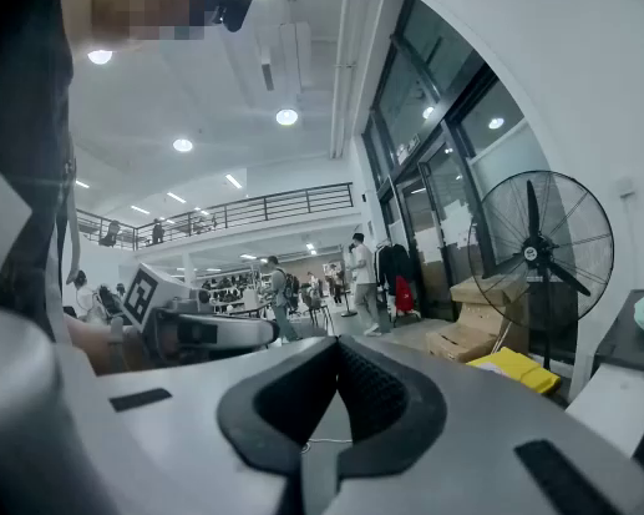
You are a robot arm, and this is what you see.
The real-world distance between the surface at (493,129) and the surface at (304,77) is approximately 3.50 m.
In camera coordinates, the surface at (304,77) has a depth of 2.79 m.
Relative to the camera, the surface at (172,227) sits at a depth of 5.09 m.
